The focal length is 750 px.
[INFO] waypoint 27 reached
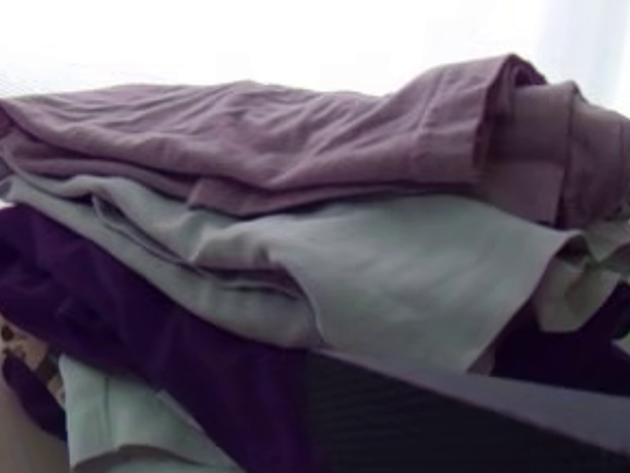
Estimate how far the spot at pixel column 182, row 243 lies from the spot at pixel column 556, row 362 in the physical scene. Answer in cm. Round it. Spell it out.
Sixteen centimetres
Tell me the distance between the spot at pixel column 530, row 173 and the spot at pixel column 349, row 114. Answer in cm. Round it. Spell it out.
Eight centimetres
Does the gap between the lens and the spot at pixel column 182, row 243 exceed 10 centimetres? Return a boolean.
True
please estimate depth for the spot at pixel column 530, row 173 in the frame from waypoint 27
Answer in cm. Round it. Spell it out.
Twenty-eight centimetres
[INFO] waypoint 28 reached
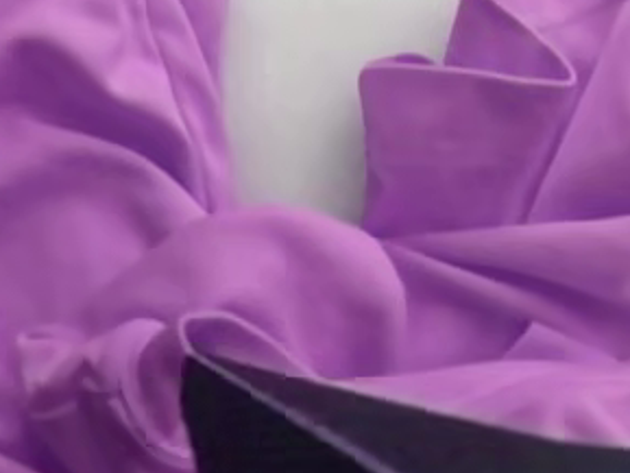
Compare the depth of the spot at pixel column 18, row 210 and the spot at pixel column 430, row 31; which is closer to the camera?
The spot at pixel column 18, row 210
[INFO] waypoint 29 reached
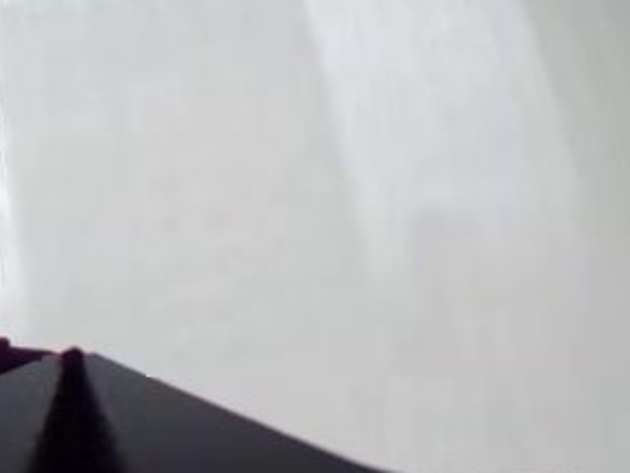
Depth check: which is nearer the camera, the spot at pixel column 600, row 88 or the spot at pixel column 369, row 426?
The spot at pixel column 369, row 426
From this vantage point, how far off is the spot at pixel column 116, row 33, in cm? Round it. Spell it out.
Forty-nine centimetres
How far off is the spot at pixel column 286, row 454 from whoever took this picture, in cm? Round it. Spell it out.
Six centimetres
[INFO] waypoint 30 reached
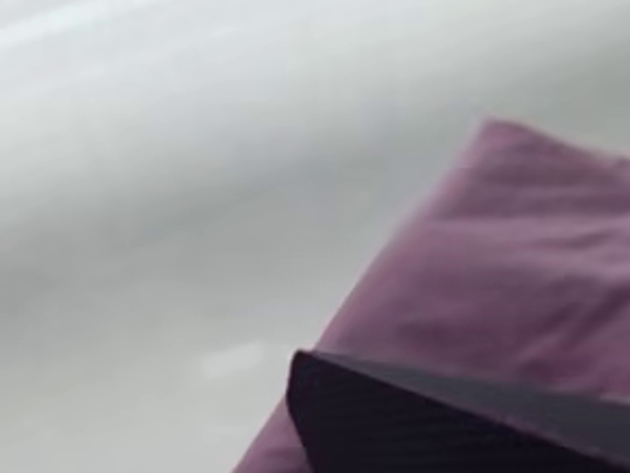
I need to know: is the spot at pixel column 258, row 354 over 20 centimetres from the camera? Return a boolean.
True
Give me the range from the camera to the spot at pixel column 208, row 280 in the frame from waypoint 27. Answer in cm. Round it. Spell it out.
Thirty centimetres
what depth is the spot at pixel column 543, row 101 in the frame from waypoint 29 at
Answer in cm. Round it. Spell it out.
Fifty-nine centimetres
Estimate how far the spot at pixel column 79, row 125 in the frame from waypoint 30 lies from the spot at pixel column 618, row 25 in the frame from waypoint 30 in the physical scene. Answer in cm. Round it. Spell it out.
Thirty centimetres
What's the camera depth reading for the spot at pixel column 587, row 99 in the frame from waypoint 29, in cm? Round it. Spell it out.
Sixty centimetres
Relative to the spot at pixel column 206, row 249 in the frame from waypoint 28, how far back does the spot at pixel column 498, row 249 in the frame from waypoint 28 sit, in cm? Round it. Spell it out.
Three centimetres
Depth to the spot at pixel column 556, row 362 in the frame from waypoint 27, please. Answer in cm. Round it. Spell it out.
Twenty-six centimetres
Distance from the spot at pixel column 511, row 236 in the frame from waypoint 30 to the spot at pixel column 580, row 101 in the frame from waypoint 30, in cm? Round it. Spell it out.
Twenty-six centimetres
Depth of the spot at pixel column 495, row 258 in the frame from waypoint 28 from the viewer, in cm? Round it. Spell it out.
Eighteen centimetres
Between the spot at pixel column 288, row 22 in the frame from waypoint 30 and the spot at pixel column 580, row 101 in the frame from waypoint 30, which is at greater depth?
The spot at pixel column 580, row 101 in the frame from waypoint 30
